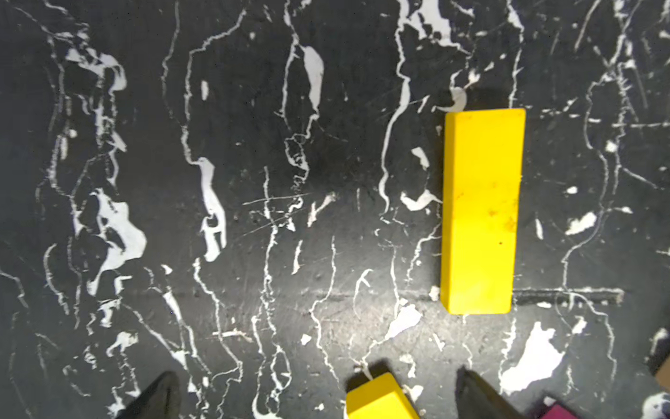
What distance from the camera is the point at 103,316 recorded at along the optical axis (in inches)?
6.97

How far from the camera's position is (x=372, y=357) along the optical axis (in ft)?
0.591

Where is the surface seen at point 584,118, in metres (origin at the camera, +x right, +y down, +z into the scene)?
(0.115, -0.040, 0.153)

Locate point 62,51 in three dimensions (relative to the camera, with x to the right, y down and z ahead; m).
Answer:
(-0.134, -0.073, 0.148)

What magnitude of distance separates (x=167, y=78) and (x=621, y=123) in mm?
215

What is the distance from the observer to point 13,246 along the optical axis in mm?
169

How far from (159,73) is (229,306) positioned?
0.118 meters

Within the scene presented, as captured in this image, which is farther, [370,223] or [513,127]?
[370,223]

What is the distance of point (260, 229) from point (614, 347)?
19.8cm

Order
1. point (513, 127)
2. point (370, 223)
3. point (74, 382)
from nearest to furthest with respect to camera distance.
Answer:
point (513, 127) < point (370, 223) < point (74, 382)

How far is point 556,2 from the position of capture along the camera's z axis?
14.3cm

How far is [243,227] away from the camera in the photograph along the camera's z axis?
0.165 meters

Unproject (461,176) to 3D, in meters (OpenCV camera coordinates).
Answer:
(0.055, -0.014, 0.143)

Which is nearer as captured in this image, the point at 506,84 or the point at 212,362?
the point at 506,84

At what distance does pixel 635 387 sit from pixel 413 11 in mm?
222

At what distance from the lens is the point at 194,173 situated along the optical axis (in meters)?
0.159

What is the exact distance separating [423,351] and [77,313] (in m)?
0.200

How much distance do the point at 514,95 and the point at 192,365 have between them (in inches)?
8.58

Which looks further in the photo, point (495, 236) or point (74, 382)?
point (74, 382)

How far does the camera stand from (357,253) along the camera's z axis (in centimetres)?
16.7

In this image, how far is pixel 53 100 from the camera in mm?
153

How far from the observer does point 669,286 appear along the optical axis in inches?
6.68

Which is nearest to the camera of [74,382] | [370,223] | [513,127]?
[513,127]
